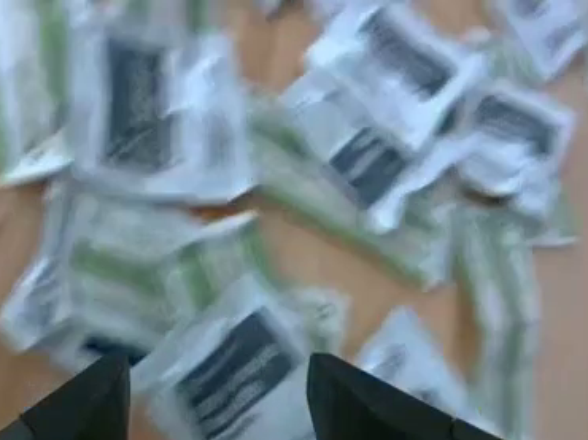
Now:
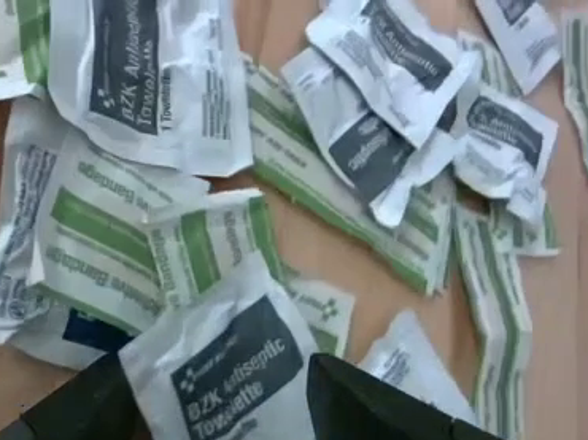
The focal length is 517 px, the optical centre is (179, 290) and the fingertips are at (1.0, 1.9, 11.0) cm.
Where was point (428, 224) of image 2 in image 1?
[428, 225]
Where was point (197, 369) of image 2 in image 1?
[202, 375]
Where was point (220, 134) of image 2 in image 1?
[220, 165]
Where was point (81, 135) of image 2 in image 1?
[100, 186]
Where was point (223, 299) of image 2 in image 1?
[220, 316]
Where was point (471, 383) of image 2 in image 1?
[471, 370]
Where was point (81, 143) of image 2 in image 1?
[100, 194]
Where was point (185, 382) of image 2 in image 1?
[191, 387]
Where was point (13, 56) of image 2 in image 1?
[52, 131]
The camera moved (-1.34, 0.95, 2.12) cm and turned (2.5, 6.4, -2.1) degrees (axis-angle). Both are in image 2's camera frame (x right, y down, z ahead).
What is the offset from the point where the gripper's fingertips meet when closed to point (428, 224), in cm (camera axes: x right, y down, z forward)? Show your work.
Same point in image 1: (428, 225)
Lens distortion: small
With the camera's turn undone = (428, 225) rotated by (-2.5, -6.4, 2.1) degrees = (361, 258)
Shift in x = 361 - 428 = -67 px
Pixels from centre = 361 - 179 = 182 px
Depth = (focal length * move right - pixels from centre * move ahead) / shift = (517 * (-1.34) - 182 * 2.12) / (-67) = (-692.78 - 385.84) / (-67) = -1078.62 / (-67) = 16.1 cm
Right of the camera = (x - centre x) * depth / focal length = (428 - 179) * 16.1 / 517 = 7.8 cm
Down from the camera = (y - centre y) * depth / focal length = (224 - 290) * 16.1 / 517 = -2.1 cm
Offset = (right, down, depth) - fingertips = (7.8, -2.1, 16.1) - (1.0, 1.9, 11.0) = (6.8, -4.0, 5.1) cm
Would the fingertips close on that exact spot? no
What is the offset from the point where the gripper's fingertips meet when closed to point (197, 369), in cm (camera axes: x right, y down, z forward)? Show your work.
Same point in image 1: (202, 375)
Lens distortion: small
With the camera's turn undone = (202, 375) rotated by (-2.5, -6.4, 2.1) degrees = (141, 398)
Shift in x = 141 - 197 = -56 px
Pixels from centre = 141 - 179 = -38 px
Depth = (focal length * move right - pixels from centre * move ahead) / shift = (517 * (-1.34) - (-38) * 2.12) / (-56) = (-692.78 - (-80.56)) / (-56) = -612.22 / (-56) = 10.9 cm
Right of the camera = (x - centre x) * depth / focal length = (197 - 179) * 10.9 / 517 = 0.4 cm
Down from the camera = (y - centre y) * depth / focal length = (369 - 290) * 10.9 / 517 = 1.7 cm
Offset = (right, down, depth) - fingertips = (0.4, 1.7, 10.9) - (1.0, 1.9, 11.0) = (-0.6, -0.2, -0.1) cm
Would the fingertips close on that exact spot? yes
